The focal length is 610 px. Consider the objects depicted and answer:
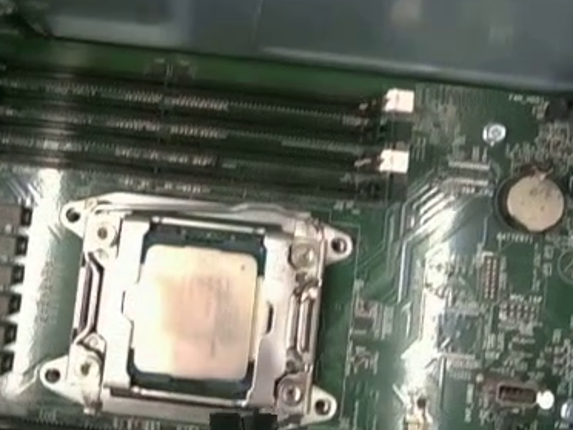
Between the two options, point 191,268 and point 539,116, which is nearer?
point 191,268

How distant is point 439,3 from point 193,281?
0.112 meters

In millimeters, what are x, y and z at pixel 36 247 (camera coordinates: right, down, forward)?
(-87, 11, 205)

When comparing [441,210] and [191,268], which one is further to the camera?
[441,210]

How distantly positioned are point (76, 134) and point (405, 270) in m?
0.126

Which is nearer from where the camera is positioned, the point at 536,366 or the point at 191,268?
the point at 191,268

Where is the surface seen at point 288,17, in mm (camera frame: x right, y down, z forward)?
(0, -60, 186)

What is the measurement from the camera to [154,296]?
0.202 meters

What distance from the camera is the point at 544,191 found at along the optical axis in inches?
8.85

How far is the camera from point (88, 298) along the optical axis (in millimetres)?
202

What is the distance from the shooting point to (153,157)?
0.212 meters

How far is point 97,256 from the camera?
205 millimetres

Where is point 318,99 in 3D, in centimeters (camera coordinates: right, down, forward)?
(1.1, -4.1, 22.0)

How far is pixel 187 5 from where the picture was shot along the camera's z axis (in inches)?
7.23

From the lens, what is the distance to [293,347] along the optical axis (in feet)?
0.688

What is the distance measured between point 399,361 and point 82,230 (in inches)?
4.71

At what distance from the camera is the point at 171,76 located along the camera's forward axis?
0.214 metres

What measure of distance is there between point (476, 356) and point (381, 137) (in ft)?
0.275

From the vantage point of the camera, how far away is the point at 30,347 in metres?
0.202

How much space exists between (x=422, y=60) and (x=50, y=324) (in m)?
0.157

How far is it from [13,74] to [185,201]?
0.248 ft
